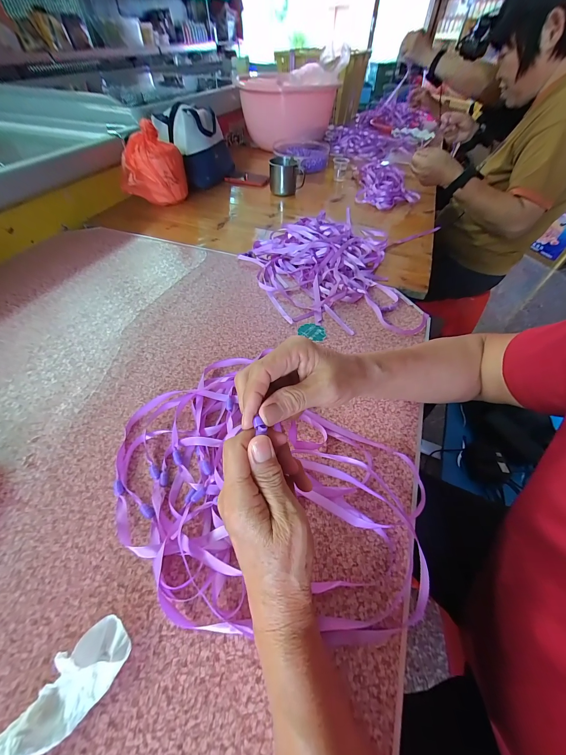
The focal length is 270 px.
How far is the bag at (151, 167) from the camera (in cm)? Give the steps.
Endpoints: (150, 120), (151, 203)
True span ≈ 21.9 cm
Span in the image = √((151 - 150)² + (203 - 120)²) = 83 px
Depth = focal length × true span / span in the image = 270 × 21.9 / 83 = 71.2 cm
